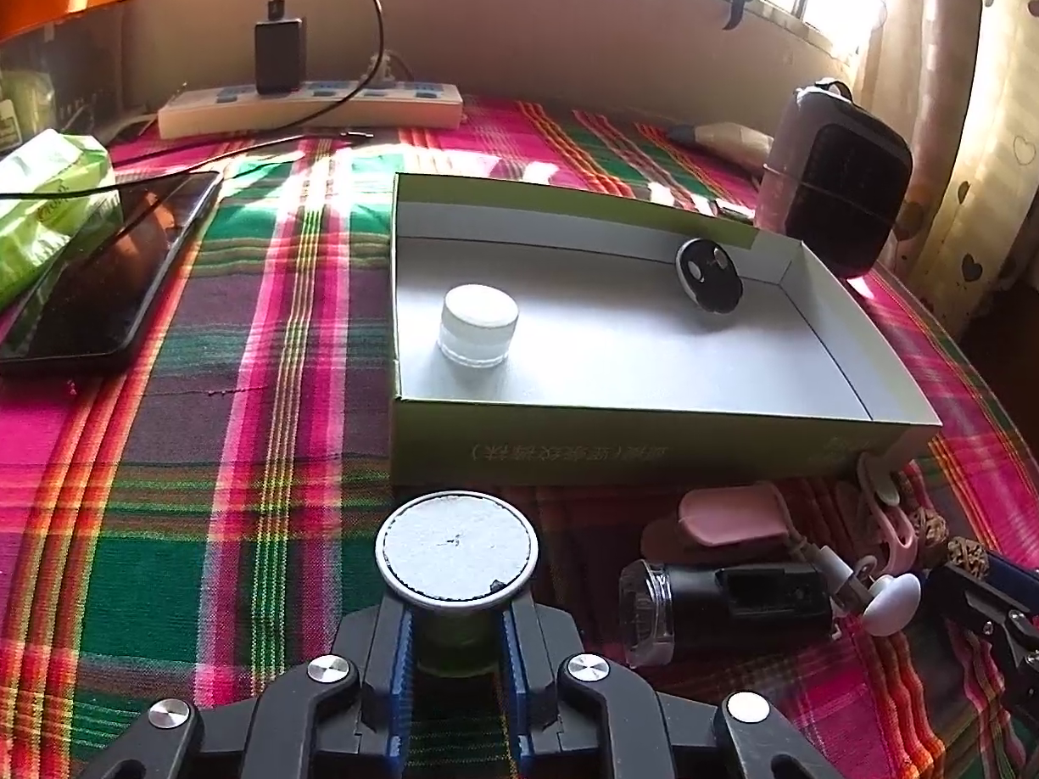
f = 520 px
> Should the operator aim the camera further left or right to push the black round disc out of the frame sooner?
left
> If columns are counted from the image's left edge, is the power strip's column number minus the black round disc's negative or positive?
negative
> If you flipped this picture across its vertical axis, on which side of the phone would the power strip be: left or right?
left
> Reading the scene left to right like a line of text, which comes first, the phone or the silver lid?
the phone
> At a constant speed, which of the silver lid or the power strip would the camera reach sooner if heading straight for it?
the silver lid
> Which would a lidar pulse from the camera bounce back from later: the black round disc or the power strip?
the power strip
